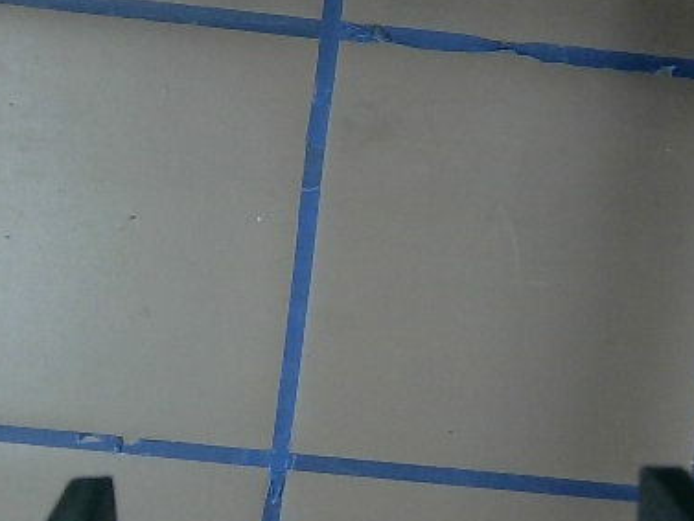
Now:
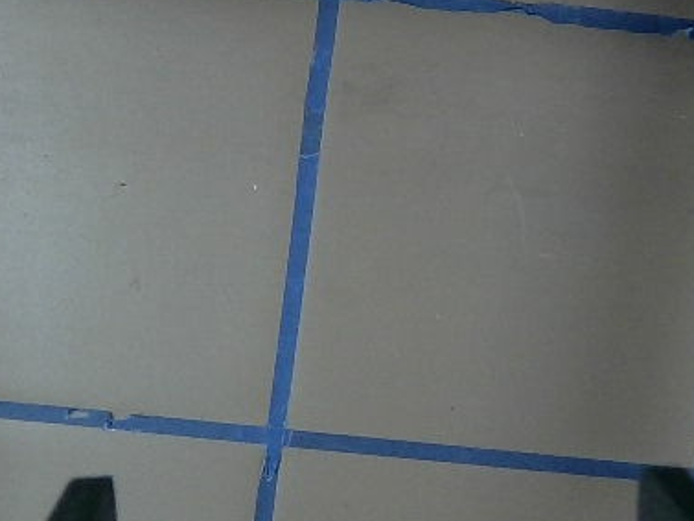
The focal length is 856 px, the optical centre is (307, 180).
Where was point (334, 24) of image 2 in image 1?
[333, 64]
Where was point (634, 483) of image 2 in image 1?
[628, 504]
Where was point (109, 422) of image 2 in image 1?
[119, 446]
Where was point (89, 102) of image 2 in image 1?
[100, 139]
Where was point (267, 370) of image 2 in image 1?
[271, 396]
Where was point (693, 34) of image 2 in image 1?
[676, 71]
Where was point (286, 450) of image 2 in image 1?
[289, 473]
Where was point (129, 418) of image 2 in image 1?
[139, 443]
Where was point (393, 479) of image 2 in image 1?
[393, 502]
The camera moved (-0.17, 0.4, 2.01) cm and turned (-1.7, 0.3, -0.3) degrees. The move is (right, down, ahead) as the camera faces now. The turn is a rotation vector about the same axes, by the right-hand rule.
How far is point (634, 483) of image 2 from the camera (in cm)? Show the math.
In image 1: (628, 504)
Lens distortion: small
Without the rotation = (628, 504) rotated by (1.7, -0.3, 0.3) degrees = (618, 476)
Disparity in x = 618 - 634 = -16 px
Pixels from centre = 618 - 307 = 311 px
Depth = (focal length * move right - pixels from centre * move ahead) / disparity = (856 * (-0.17) - 311 * 2.01) / (-16) = (-145.52 - 625.11) / (-16) = -770.63 / (-16) = 48.2 cm
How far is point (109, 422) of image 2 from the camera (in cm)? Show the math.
In image 1: (119, 446)
Lens distortion: small
Without the rotation = (119, 446) rotated by (1.7, -0.3, 0.3) degrees = (115, 418)
Disparity in x = 115 - 109 = 6 px, too small to triangulate
Estimated depth ≈ 46.3 cm
